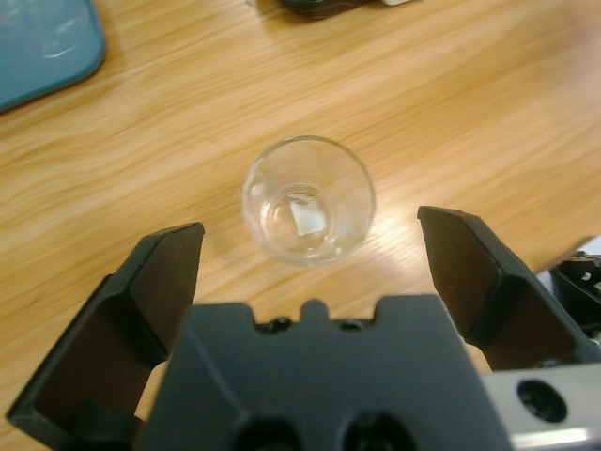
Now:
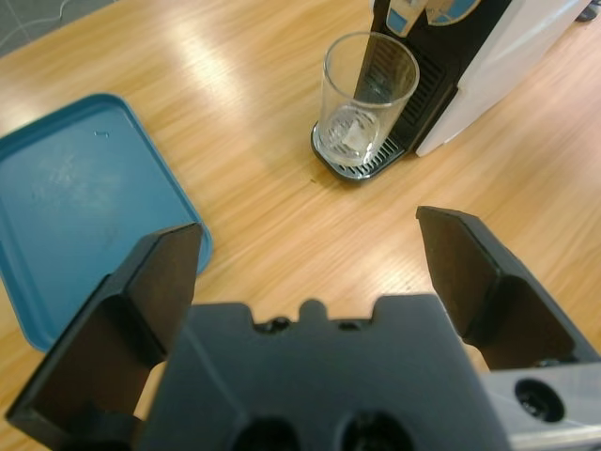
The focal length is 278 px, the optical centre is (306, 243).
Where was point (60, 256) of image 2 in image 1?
out of view
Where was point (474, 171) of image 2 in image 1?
[451, 42]
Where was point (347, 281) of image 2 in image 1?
[258, 129]
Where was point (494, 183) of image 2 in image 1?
[469, 63]
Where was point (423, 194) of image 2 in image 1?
[380, 53]
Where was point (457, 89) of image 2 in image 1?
out of view
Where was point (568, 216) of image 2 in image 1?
[542, 124]
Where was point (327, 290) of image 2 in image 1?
[231, 133]
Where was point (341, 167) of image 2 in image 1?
out of view
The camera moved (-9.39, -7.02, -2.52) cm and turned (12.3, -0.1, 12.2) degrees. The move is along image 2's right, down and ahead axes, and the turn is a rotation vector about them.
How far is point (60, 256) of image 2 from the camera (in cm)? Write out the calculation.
Match in image 1: out of view, so can't triangulate
Estimated depth ≈ 25.6 cm
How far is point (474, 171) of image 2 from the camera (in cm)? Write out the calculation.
Match in image 1: (451, 42)
Lens distortion: small
Corrected for the turn = (451, 42) rotated by (-12.3, 0.1, -12.2) degrees = (399, 100)
Parallax in x = 399 − 474 = -75 px
Pixels from centre = 399 − 306 = 93 px
Depth = (focal length × move right − pixels from centre × move ahead) ÷ parallax = (278 × (-9.39) − 93 × (-2.52)) ÷ (-75) = (-2610.42 − (-234.36)) ÷ (-75) = -2376.06 ÷ (-75) = 31.7 cm
